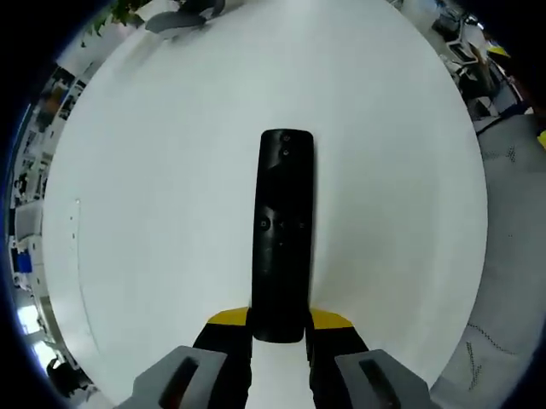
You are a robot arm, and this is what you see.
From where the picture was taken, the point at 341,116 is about 13.0 cm away.
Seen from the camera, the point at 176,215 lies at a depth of 13.3 cm.
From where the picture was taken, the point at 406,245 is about 12.3 cm away.
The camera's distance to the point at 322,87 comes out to 13.3 cm.
